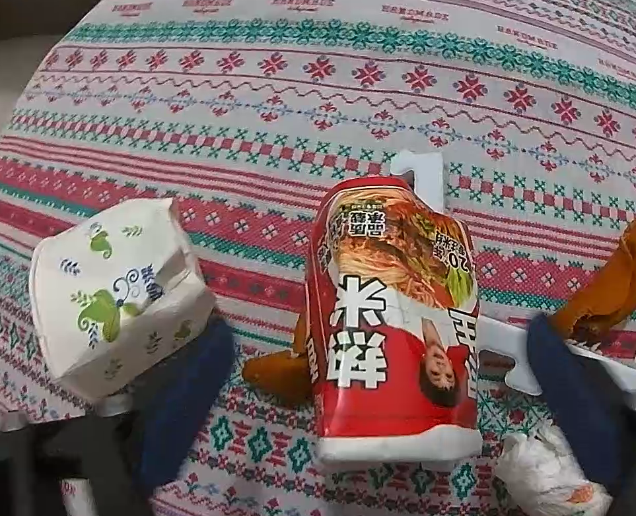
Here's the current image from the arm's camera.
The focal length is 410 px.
**Could you estimate how far the spot at (249, 460) is from the camera, in m?**
0.163

**I'm trying to tell which is farther from the camera, the spot at (395, 144) or the spot at (396, 210).**
spot at (395, 144)

**How much greater is the camera distance to the spot at (267, 48) than to the spot at (470, 134), in m?**
0.032

**Is it the spot at (386, 309) or the spot at (115, 476) that's farther from the camera?**
spot at (386, 309)

